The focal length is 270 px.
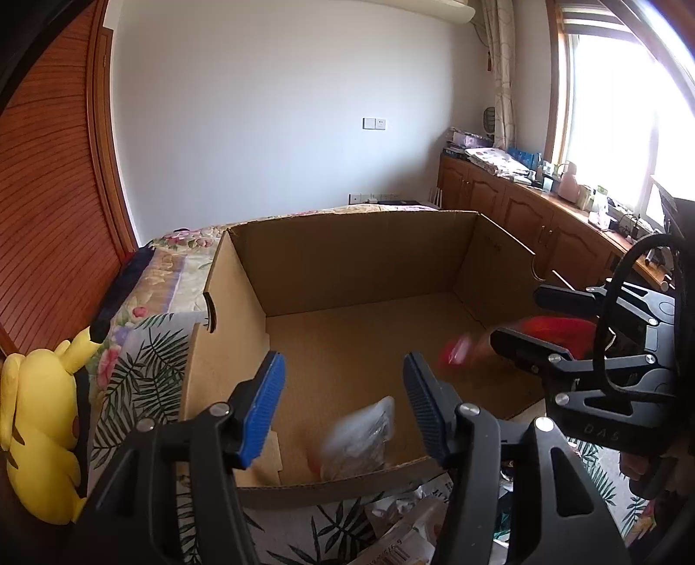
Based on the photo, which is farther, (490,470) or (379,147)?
(379,147)

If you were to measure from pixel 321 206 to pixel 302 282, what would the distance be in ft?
5.818

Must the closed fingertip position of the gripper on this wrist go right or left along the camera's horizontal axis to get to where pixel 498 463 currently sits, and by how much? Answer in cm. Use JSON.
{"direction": "right", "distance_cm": 3.8}

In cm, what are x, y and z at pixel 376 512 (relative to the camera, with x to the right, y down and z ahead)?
(2.3, 16.6, 14.5)

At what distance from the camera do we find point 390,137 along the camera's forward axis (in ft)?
5.664

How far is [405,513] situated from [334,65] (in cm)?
202.2

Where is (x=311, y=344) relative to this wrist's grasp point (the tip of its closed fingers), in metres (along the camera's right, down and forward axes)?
(-0.037, 0.026, 0.157)

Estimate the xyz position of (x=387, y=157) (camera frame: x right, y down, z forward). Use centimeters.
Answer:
(31.2, -98.7, 182.0)

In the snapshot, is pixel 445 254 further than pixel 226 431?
Yes

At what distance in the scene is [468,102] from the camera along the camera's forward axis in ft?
5.262

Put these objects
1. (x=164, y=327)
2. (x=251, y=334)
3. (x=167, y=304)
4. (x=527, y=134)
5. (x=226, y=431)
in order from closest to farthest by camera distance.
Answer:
(x=226, y=431) → (x=251, y=334) → (x=164, y=327) → (x=167, y=304) → (x=527, y=134)

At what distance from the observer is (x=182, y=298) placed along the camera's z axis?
26.66 inches

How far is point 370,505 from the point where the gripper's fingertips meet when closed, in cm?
13.2

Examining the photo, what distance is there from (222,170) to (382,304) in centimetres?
175.1

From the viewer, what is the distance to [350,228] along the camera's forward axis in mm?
276

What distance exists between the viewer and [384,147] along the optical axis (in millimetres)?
1768

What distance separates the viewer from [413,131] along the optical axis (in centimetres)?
172.3

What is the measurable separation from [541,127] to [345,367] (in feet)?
6.520

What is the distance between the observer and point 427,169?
6.365 ft

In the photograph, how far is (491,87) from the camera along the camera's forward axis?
4.985 feet

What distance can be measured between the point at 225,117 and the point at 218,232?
0.959 meters

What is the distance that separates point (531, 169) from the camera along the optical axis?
50.98 inches

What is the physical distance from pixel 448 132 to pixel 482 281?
2023 mm

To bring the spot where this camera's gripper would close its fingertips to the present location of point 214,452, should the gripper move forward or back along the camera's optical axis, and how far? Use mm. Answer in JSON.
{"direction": "back", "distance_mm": 77}

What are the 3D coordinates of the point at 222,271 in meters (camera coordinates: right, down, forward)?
(-0.100, -0.014, 0.201)

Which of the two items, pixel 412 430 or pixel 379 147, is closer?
pixel 412 430

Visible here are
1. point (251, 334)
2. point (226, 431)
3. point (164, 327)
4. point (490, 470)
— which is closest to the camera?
point (490, 470)
